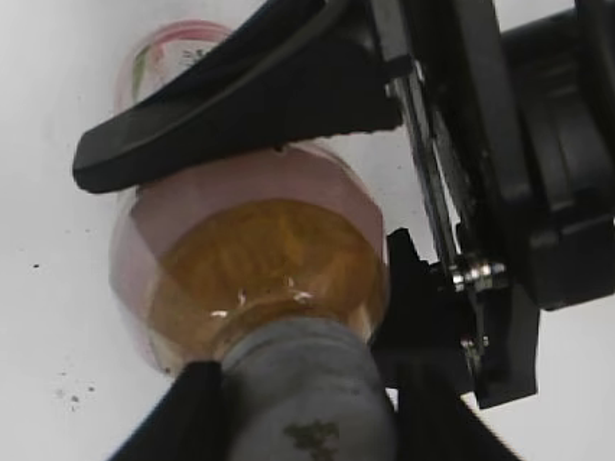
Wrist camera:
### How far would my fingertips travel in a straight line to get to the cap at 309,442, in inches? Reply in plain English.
Distance from the claw tips to the cap at 309,442 is estimated at 0.5 inches.

